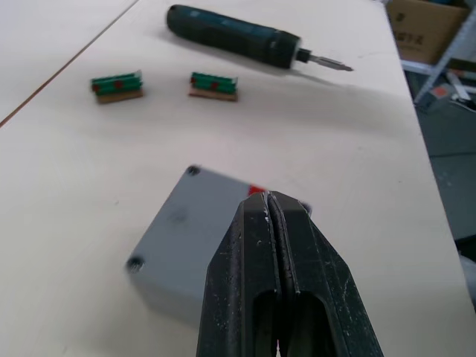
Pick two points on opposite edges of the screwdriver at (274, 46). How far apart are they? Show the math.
Physical size: about 23.3 cm
Opposite edges: (166, 14), (350, 70)
Size in the image = sqrt((350 - 166)^2 + (70 - 14)^2) = 192 px
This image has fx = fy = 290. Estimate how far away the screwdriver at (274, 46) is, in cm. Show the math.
Depth = focal length * physical size / size in the image = 290 * 23.3 / 192 = 35.2 cm
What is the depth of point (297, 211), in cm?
7.6
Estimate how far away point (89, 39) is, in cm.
33.7
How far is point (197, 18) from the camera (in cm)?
34.3
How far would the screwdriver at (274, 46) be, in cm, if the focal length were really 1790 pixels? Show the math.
Depth = focal length * physical size / size in the image = 1790 * 23.3 / 192 = 217.2 cm
